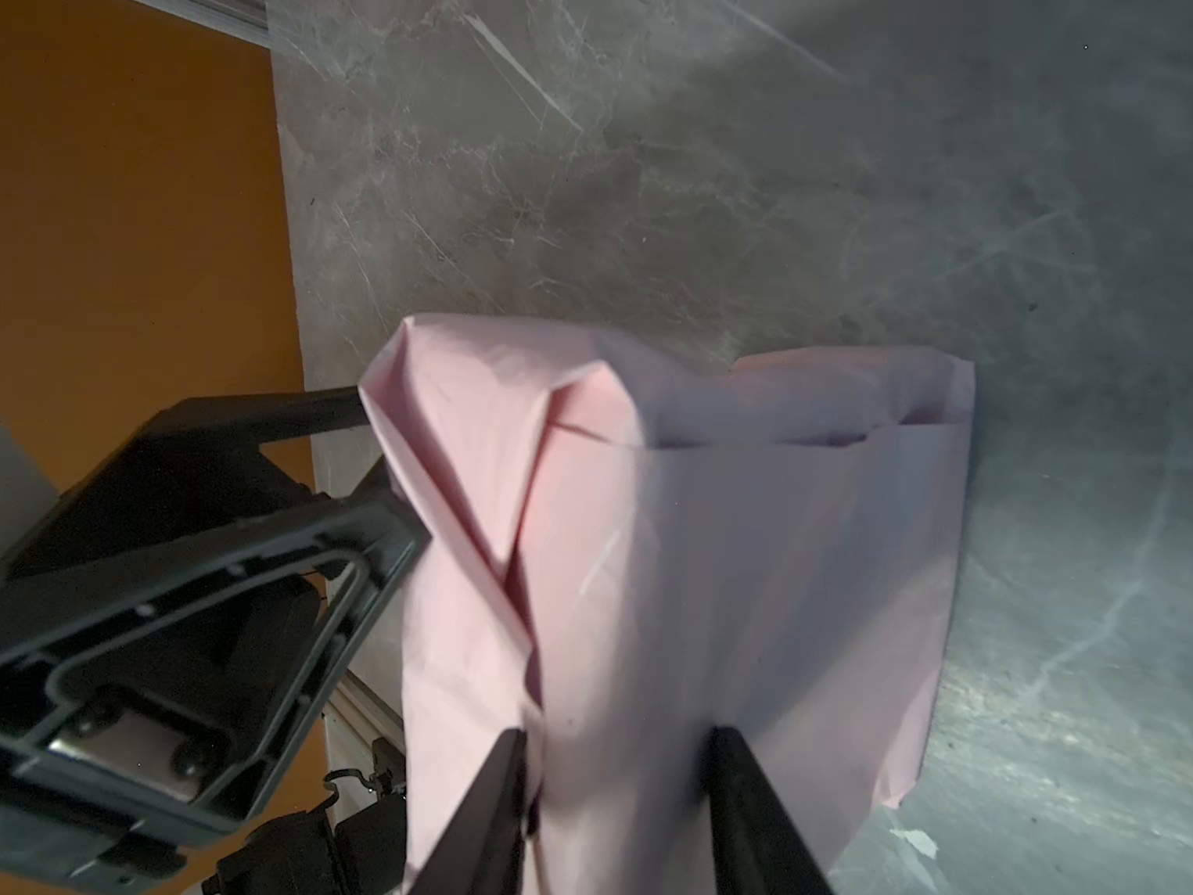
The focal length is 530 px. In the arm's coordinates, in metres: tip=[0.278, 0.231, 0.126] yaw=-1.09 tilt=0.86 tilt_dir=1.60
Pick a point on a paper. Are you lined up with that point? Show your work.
Paper: at (687, 565)
Going straight down, the gripper lands at: (864, 584)
Offset right in the image ≈ 0.017 m (measured parallel to the ground, though from here the point appears left of the landing spot)
Offset up in the image ≈ 0.037 m
Image right, in the arm's axes = (cos(yaw), sin(yaw)) = (cos(-1.09), sin(-1.09)) = (0.462, -0.887)
Image up, in the arm's axes = (-sin(yaw), cos(yaw)) = (0.887, 0.462)
Move = offset right × image right + offset up × image up = 0.017 × (0.462, -0.887) + 0.037 × (0.887, 0.462) = (0.041, 0.002) m
New position = tip + move = (0.278, 0.231) + (0.041, 0.002) = (0.319, 0.233) m
Distance to move = √(0.041² + 0.002²) = 0.041 m
Lined up (within 0.02 m)? 0.041 ≥ 0.02, so no
